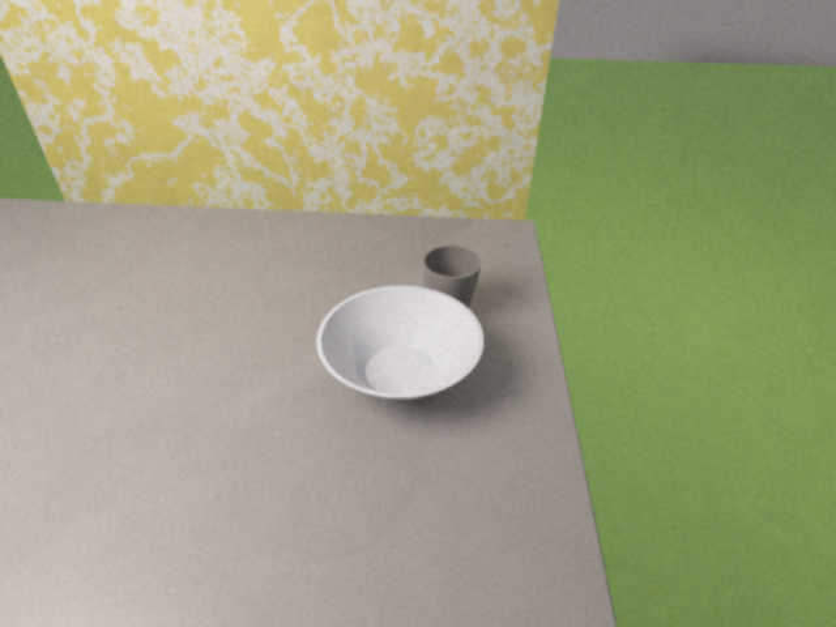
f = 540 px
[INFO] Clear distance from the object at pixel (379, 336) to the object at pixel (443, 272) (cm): 0.6
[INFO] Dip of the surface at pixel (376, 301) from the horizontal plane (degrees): 53
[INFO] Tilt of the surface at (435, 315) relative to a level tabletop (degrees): 50
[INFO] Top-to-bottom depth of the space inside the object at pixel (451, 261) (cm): 7.1
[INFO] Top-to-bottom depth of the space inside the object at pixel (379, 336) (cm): 5.2
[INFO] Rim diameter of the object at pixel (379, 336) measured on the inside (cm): 16.3
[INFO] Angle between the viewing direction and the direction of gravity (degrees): 51
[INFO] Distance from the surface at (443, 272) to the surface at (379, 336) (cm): 12.5
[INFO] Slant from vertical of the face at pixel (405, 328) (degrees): 42
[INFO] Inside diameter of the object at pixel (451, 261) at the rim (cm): 6.4
